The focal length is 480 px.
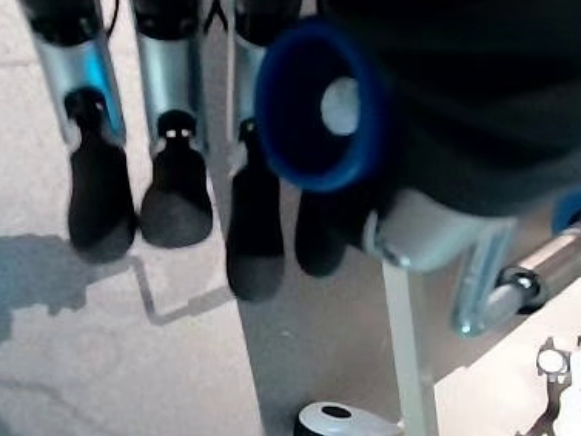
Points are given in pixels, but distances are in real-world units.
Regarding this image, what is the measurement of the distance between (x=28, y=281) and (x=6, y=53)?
20.8 centimetres

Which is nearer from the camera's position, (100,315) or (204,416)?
(100,315)

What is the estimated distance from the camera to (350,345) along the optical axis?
0.76 m

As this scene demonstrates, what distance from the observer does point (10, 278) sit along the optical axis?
17.23 inches

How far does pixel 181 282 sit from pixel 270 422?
248 millimetres

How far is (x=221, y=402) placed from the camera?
0.59 meters

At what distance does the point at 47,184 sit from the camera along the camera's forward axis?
0.47m

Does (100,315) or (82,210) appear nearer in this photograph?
(82,210)

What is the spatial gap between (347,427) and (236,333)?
0.626ft

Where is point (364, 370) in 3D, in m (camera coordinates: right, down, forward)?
(0.123, 0.251, 0.785)

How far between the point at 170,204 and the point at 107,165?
17mm

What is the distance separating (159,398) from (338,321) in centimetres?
31.6

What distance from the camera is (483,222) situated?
78 mm

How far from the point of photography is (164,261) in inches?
21.78

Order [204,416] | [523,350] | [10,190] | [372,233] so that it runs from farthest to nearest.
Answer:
[523,350] > [204,416] > [10,190] > [372,233]

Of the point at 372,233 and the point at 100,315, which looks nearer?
the point at 372,233

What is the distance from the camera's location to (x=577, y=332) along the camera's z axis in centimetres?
141.6

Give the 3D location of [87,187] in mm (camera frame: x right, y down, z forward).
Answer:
(-48, -7, 112)

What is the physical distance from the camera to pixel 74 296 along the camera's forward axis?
0.48m

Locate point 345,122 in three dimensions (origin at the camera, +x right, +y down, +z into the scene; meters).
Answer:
(0.008, -0.014, 0.080)

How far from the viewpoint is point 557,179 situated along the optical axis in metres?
0.07

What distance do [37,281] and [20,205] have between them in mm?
75

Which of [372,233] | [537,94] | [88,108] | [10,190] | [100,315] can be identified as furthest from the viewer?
[100,315]
